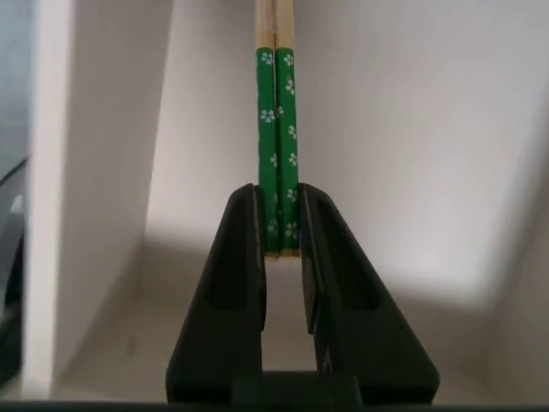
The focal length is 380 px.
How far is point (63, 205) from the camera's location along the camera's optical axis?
0.206m

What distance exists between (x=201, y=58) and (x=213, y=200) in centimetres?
11.7

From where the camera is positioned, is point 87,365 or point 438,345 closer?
point 87,365

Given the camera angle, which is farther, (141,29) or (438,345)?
(438,345)

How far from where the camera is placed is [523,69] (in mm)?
311

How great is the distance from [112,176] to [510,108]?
0.316 m

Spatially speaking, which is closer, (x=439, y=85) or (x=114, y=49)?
(x=114, y=49)

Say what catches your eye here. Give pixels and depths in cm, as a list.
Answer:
- chopsticks (276, 103): 15.2 cm

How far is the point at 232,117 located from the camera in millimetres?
311

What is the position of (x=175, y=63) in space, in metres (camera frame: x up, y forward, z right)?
(0.115, 0.299, -0.080)

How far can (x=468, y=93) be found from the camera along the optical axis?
31.6 centimetres

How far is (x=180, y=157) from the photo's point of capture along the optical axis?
1.039ft

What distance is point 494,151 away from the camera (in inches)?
12.64

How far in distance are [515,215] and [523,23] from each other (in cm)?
15.3

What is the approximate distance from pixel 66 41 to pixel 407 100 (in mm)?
254

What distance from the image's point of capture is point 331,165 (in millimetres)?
321

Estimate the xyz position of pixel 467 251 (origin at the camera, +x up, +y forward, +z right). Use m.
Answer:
(-0.039, 0.332, 0.165)

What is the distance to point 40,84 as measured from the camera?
0.180 m
